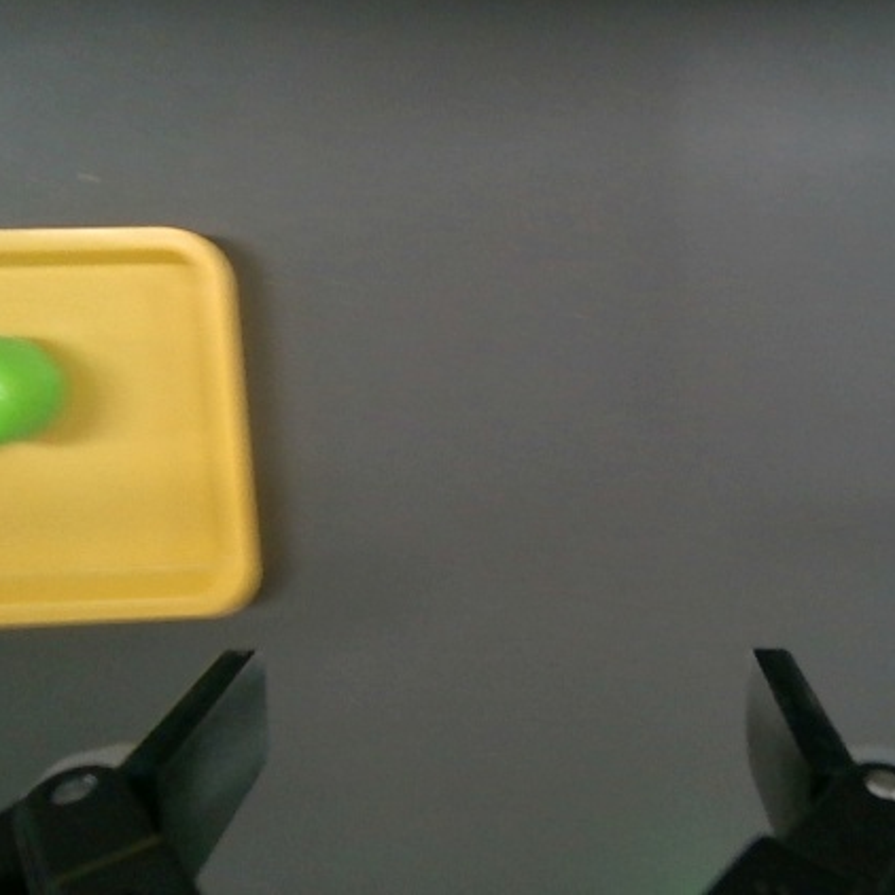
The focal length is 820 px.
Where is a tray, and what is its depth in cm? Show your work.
Location: (117, 514)
Endpoints: (53, 229), (59, 621)
Size in the image = sqrt((59 - 53)^2 + (621 - 229)^2) = 392 px
Physical size ≈ 26.9 cm
Depth = focal length * physical size / size in the image = 820 * 26.9 / 392 = 56.3 cm
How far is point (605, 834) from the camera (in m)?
0.658
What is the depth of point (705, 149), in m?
0.569
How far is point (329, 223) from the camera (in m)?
0.556
